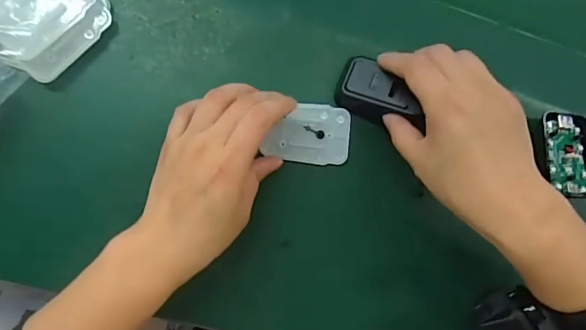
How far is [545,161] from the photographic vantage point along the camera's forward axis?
1.087 ft

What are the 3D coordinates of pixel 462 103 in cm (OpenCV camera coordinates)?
(9.8, -3.5, 24.8)

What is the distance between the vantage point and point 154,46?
324 millimetres

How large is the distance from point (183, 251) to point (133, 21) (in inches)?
6.95

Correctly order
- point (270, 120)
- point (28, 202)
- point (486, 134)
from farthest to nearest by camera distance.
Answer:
1. point (28, 202)
2. point (270, 120)
3. point (486, 134)

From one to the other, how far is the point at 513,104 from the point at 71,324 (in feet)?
0.979

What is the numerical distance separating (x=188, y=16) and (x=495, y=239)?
0.263m

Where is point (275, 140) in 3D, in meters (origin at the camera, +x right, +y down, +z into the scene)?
(-0.013, -0.018, 0.329)

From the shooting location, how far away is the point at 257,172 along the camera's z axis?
0.306 m

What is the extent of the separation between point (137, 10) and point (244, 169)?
0.499 ft

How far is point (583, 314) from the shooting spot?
0.798 ft

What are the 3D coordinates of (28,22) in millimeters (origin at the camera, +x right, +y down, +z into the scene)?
(-174, -93, 289)

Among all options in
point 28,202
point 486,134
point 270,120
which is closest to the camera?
point 486,134

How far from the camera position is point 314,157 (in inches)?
13.16

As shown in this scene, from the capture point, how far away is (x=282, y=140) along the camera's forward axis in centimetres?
33.0

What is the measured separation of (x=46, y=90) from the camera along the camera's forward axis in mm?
308

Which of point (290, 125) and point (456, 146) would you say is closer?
point (456, 146)

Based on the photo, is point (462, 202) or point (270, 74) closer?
point (462, 202)

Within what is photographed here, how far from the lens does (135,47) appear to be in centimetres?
32.2

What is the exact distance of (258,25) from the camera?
1.104ft

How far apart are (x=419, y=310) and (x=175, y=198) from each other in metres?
0.233

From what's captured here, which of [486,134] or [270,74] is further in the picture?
[270,74]

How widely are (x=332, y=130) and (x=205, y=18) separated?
127 millimetres
